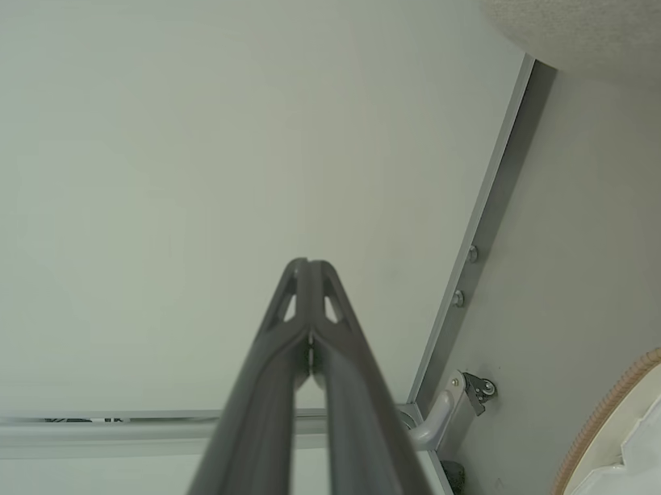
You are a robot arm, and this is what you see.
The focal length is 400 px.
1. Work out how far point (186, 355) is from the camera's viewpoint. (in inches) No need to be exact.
31 in
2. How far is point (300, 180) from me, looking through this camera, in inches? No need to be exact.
26 in
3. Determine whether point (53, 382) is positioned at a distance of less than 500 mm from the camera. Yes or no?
No
